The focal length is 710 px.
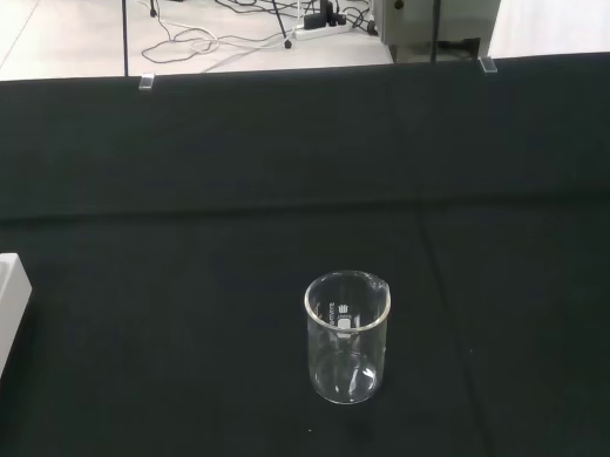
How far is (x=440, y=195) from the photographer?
2.672 ft

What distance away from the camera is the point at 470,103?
37.95 inches

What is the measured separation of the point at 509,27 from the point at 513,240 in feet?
4.568

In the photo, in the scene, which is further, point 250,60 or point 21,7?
point 21,7

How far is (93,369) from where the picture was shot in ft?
2.080

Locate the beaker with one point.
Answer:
(347, 336)

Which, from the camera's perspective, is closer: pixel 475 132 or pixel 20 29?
pixel 475 132

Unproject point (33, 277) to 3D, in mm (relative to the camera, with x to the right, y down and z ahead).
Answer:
(-274, 49, 726)

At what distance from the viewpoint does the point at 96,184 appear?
2.775 ft

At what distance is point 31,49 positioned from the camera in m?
2.503

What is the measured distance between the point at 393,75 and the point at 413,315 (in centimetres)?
46.6

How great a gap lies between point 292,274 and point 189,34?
6.865ft

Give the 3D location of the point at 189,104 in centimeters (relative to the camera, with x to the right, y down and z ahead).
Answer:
(-15.7, -16.9, 97.9)

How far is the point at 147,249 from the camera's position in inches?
29.72

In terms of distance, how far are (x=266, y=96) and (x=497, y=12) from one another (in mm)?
1294

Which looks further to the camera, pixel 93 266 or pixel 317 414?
pixel 93 266

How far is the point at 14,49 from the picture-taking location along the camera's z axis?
250.6 centimetres

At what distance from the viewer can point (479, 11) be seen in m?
2.194
